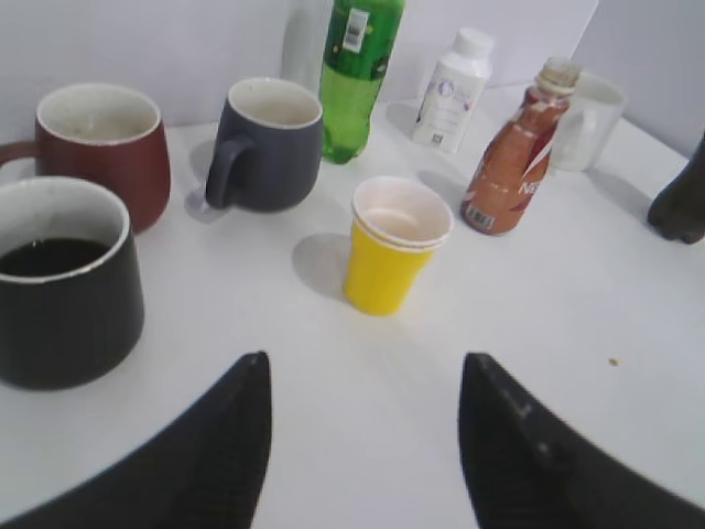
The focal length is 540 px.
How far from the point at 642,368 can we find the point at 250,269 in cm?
31.0

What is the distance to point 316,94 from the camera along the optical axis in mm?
604

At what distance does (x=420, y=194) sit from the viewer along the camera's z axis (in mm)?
397

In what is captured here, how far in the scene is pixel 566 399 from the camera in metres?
0.380

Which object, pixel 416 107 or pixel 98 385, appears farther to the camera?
pixel 416 107

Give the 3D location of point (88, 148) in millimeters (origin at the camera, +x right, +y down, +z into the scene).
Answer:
(-168, -60, 347)

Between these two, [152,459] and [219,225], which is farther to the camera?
[219,225]

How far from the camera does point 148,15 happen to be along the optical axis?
0.447 meters

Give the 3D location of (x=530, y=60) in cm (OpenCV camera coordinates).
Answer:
(25.9, -26.8, 79.7)

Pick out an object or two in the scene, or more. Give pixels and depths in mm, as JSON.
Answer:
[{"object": "white bottle", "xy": [453, 89], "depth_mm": 562}]

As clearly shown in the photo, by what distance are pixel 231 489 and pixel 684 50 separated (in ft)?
2.793

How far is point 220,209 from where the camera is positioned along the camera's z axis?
0.445 m

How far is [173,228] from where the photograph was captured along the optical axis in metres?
0.417

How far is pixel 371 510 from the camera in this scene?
29.2 centimetres

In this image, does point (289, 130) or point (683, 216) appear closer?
point (289, 130)

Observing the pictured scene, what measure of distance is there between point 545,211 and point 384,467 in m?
0.352

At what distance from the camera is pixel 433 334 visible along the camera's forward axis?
395mm
